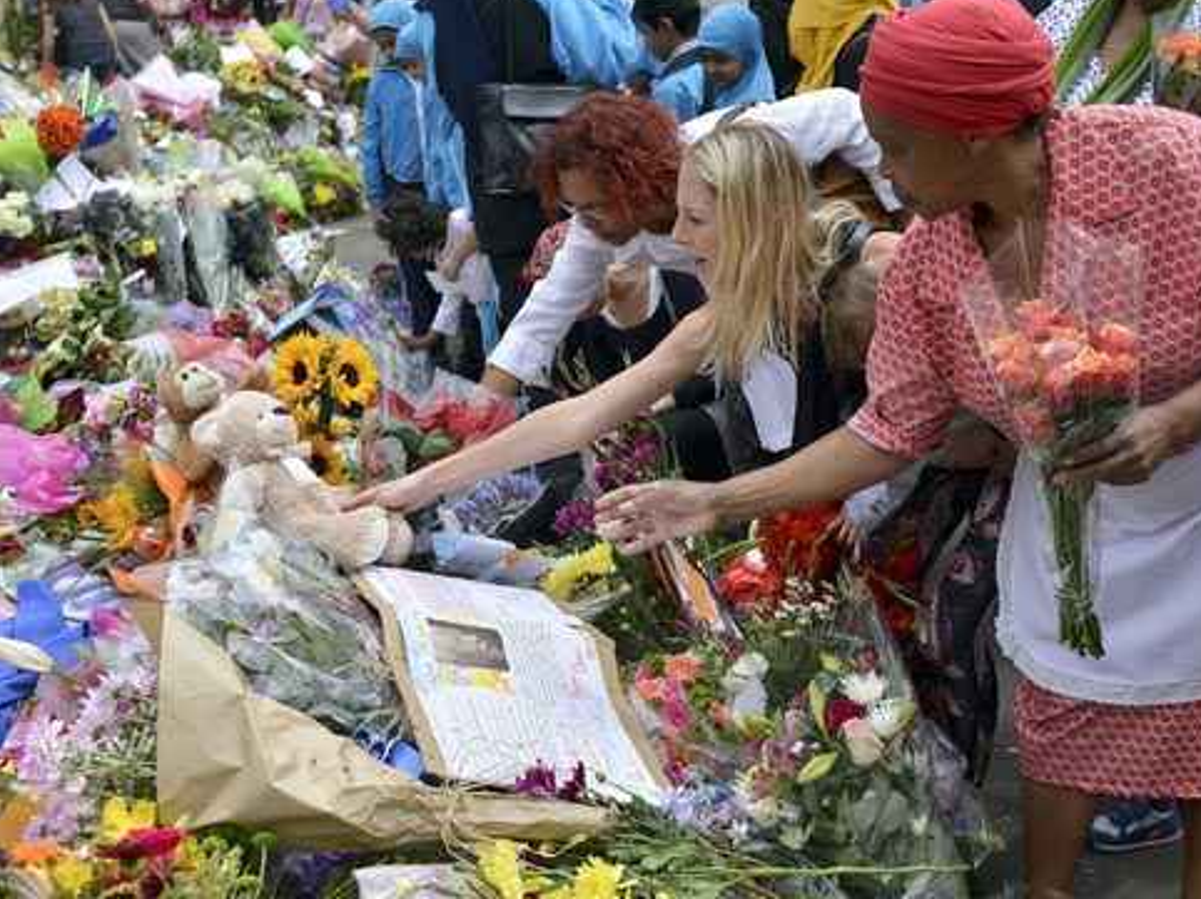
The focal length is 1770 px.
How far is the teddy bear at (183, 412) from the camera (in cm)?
362.5
